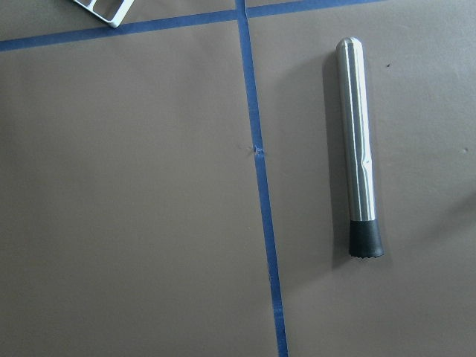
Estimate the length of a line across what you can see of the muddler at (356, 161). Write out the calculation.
True size: about 20.8 cm
Endpoints: (344, 38), (366, 257)
Apparent size = sqrt((366 - 344)^2 + (257 - 38)^2) = 220 px
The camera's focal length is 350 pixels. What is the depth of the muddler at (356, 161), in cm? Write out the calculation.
Depth = focal length * true size / apparent size = 350 * 20.8 / 220 = 33.1 cm
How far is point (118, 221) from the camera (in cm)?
35.0
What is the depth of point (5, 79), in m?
0.34
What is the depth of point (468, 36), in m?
0.34
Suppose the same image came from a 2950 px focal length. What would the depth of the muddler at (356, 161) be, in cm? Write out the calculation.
Depth = focal length * true size / apparent size = 2950 * 20.8 / 220 = 278.9 cm
